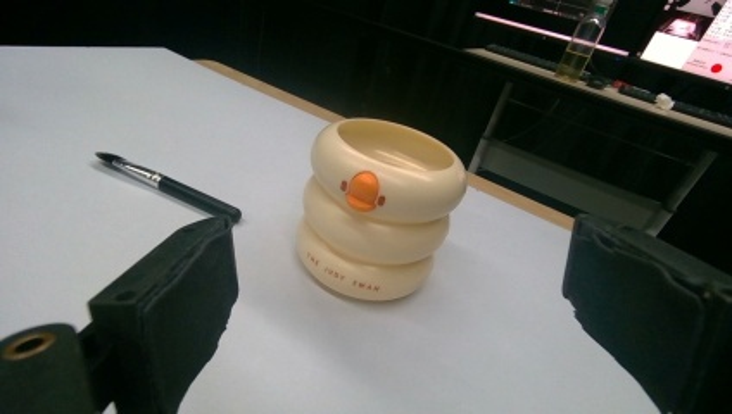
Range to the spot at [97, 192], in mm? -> Roughly 285 millimeters.
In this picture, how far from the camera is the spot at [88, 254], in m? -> It's 0.231 meters away.
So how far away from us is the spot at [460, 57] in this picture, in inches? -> Its depth is about 44.7 inches.
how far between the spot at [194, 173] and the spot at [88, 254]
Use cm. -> It's about 12.6 centimeters.
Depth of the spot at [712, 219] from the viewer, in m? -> It's roughly 1.366 meters from the lens.
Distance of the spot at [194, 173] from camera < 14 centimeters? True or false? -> false
